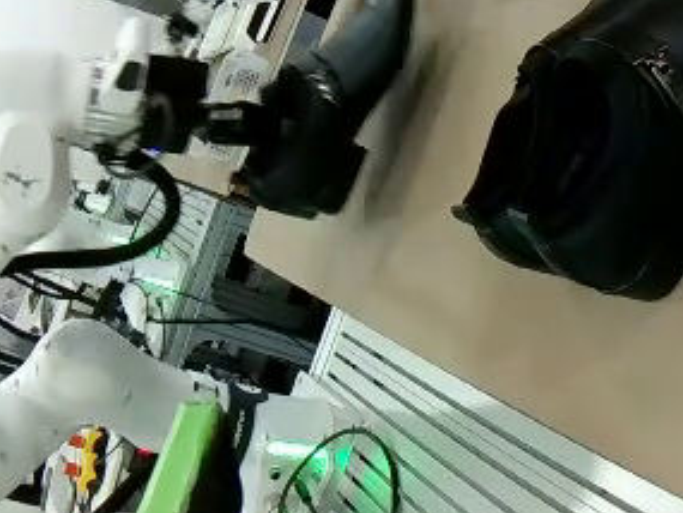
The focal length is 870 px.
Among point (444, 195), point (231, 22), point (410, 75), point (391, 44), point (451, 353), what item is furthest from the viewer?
point (231, 22)

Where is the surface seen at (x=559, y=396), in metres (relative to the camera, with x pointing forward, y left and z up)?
(0.539, -0.138, -0.091)

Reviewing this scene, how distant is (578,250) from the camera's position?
1.491 ft

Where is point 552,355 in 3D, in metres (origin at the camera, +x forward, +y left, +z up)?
(0.558, -0.138, -0.067)

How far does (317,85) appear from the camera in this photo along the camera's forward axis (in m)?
0.815

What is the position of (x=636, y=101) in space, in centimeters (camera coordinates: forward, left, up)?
(43.8, -15.7, 8.2)

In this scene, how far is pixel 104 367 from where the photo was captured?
0.955 meters

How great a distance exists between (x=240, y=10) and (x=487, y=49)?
1.711 meters

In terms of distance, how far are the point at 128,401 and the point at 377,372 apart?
0.309 m

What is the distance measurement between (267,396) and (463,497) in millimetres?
381

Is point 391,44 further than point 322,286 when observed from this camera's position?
No

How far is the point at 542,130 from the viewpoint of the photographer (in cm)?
46.6

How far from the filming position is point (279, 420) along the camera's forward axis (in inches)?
43.61

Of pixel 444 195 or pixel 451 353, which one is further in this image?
pixel 444 195

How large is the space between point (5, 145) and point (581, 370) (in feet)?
1.684

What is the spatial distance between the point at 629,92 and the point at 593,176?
5.0 cm

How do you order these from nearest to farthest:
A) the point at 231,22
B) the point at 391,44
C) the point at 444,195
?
the point at 444,195, the point at 391,44, the point at 231,22

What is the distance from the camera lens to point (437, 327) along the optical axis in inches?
27.68

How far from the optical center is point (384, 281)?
0.814m

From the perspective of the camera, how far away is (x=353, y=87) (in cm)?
83.1

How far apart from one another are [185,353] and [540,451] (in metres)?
1.518

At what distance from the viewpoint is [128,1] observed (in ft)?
7.878

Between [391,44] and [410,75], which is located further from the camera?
[410,75]
